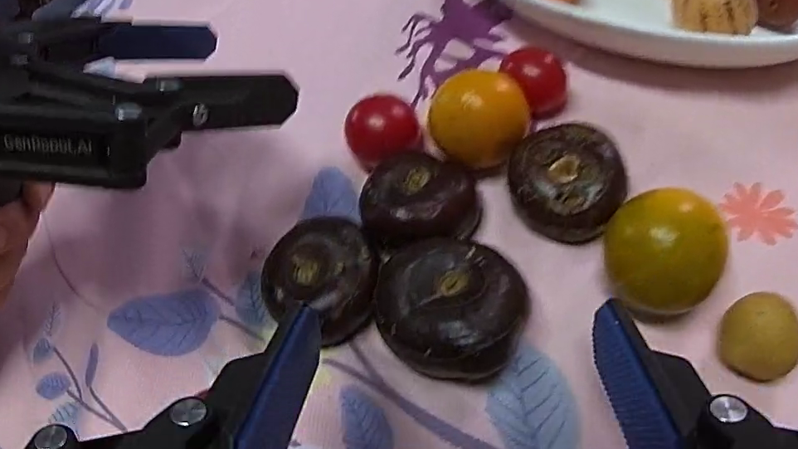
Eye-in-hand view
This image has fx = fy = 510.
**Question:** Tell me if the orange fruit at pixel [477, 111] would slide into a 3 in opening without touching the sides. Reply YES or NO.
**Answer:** YES.

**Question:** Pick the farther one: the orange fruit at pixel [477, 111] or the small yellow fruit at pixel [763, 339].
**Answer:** The orange fruit.

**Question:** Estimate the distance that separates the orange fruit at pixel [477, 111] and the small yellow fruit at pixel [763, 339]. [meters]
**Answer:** 0.120 m.

